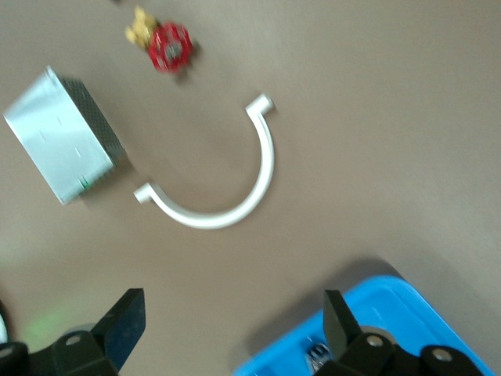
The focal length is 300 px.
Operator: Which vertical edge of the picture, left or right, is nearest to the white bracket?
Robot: Left
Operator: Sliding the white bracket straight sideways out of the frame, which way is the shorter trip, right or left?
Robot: Left
